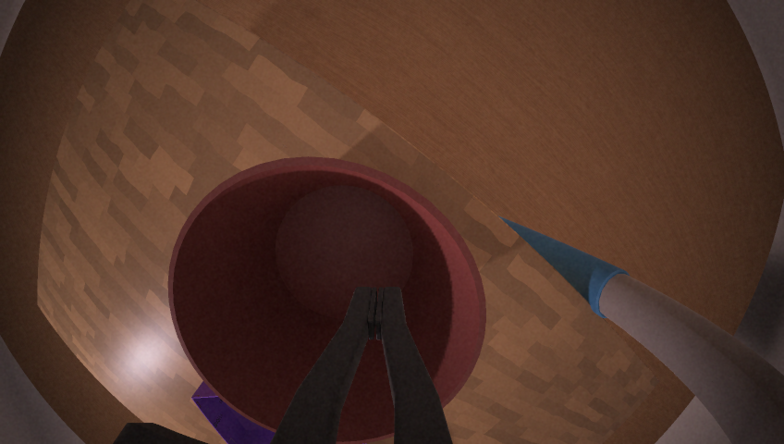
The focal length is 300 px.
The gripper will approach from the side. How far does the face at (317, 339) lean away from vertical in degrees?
Around 7°

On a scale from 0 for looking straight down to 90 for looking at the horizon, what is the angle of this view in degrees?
Around 11°

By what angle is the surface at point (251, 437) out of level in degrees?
Around 90°

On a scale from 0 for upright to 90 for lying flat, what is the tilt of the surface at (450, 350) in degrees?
Around 6°

